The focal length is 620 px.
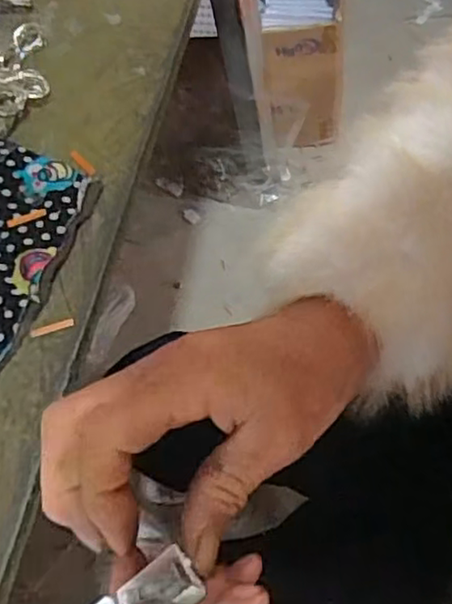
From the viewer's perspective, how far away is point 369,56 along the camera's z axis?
48.61 inches

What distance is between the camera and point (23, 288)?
1.160ft

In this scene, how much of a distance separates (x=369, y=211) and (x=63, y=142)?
207 mm

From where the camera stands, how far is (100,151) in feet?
1.28

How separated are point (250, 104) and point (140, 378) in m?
0.74

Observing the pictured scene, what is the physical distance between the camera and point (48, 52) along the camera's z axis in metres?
0.42

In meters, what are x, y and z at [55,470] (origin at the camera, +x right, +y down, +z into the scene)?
(-0.061, 0.058, 0.255)

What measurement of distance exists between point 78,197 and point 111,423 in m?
0.17

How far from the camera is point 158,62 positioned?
40.8cm

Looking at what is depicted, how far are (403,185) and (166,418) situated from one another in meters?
0.15

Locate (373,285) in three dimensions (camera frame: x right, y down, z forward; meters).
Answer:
(0.066, -0.009, 0.273)

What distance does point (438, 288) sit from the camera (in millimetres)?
275

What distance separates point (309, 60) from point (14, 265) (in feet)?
2.48

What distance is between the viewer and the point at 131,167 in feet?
1.25

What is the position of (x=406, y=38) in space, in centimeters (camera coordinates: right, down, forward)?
(38.4, -56.4, 122.4)

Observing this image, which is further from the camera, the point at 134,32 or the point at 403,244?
the point at 134,32

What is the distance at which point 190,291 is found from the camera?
3.692 ft

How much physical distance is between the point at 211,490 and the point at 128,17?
32.6 centimetres

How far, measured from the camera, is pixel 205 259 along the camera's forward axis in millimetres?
1143
